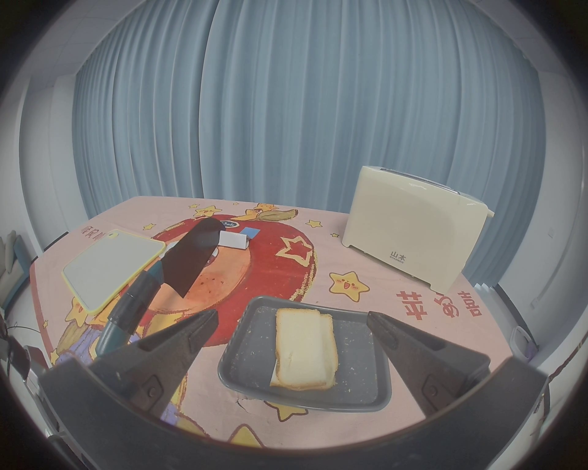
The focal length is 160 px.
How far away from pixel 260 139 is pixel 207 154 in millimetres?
369

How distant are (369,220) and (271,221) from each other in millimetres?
230

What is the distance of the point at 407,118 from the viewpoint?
2.068 ft

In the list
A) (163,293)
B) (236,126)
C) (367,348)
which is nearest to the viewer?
(367,348)

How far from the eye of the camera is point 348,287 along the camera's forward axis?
221mm

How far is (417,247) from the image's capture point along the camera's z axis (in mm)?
212

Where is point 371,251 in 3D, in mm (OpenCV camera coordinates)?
(144, 30, 273)

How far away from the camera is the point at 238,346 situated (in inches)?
5.30

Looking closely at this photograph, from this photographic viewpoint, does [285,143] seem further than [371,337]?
Yes

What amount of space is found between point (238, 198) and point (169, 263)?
937 millimetres

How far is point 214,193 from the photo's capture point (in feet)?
3.340

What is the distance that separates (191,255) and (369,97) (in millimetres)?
1022

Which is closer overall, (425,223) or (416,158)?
(425,223)

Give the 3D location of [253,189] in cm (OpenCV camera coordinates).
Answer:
(-25.9, -29.5, 99.6)

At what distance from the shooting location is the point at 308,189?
925 millimetres

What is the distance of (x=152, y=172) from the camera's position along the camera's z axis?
1024 millimetres

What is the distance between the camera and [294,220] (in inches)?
16.00

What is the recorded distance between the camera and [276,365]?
0.371 feet

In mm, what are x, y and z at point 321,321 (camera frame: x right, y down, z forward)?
(30, 91, 154)

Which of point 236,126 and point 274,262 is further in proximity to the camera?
point 236,126

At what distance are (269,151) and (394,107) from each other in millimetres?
759

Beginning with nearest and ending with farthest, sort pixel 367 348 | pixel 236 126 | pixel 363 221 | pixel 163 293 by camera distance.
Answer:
pixel 367 348 < pixel 163 293 < pixel 363 221 < pixel 236 126

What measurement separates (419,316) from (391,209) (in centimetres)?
16.6
